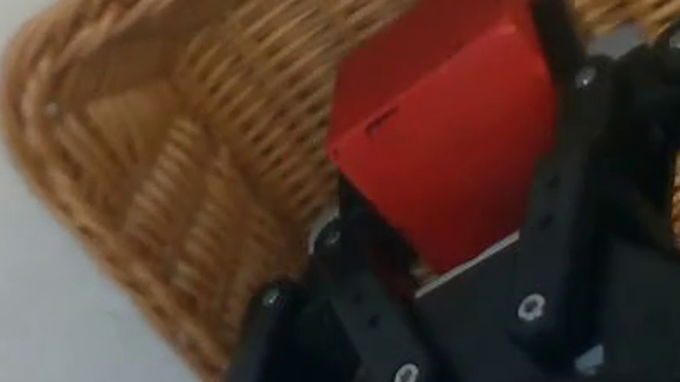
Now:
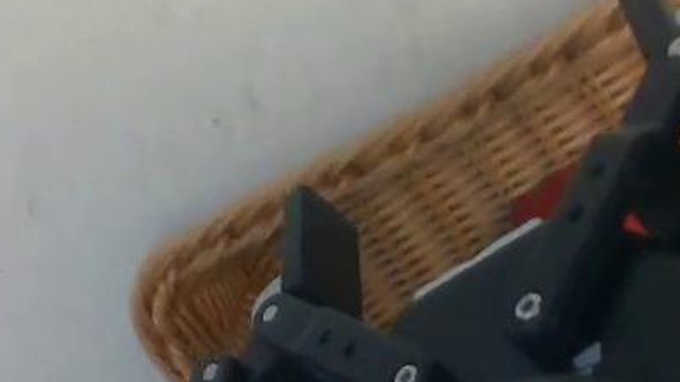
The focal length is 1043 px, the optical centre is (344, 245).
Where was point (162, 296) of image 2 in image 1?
[35, 98]
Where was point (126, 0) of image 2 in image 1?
out of view
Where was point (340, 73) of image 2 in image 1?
out of view
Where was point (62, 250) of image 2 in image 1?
out of view
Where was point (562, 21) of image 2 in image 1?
out of view
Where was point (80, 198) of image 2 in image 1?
out of view
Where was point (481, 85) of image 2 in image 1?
out of view
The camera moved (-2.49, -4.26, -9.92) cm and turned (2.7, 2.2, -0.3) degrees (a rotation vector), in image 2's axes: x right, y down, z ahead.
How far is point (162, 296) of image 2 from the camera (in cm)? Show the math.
Match in image 1: (35, 98)
Lens distortion: small
With the camera's turn undone = (35, 98) rotated by (-2.7, -2.2, 0.3) degrees = (-7, 145)
Parallax in x = -7 − 162 = -169 px
Pixels from centre = -7 − 344 = -351 px
Depth = (focal length × move right − pixels from centre × move ahead) ÷ parallax = (1043 × (-2.49) − (-351) × (-9.92)) ÷ (-169) = (-2597.07 − 3481.92) ÷ (-169) = -6078.99 ÷ (-169) = 36.0 cm
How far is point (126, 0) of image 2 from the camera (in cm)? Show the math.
Match in image 1: out of view, so can't triangulate
Depth ≈ 37.1 cm
